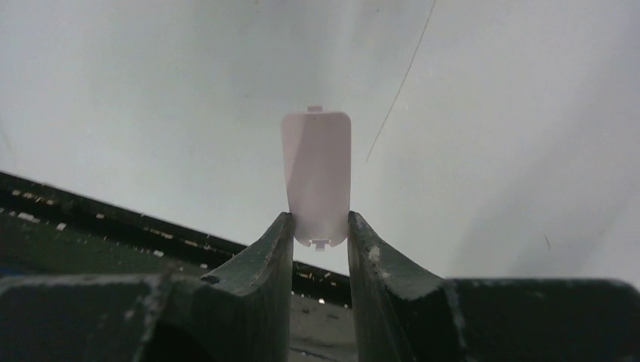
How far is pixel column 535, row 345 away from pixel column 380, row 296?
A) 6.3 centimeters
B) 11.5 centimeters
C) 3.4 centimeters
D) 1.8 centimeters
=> C) 3.4 centimeters
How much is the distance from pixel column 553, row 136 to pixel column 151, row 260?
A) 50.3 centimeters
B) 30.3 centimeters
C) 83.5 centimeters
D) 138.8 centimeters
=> B) 30.3 centimeters
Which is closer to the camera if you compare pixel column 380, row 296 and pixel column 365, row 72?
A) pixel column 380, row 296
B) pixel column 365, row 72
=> A) pixel column 380, row 296
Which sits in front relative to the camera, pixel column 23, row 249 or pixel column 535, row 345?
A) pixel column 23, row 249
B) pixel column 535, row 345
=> B) pixel column 535, row 345
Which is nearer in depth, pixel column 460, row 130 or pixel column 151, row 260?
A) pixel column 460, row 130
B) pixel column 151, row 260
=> A) pixel column 460, row 130
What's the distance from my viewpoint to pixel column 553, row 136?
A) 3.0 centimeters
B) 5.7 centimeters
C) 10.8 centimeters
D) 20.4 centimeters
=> D) 20.4 centimeters
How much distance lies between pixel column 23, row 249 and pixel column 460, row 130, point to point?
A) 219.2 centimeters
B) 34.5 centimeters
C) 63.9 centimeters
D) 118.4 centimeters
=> B) 34.5 centimeters
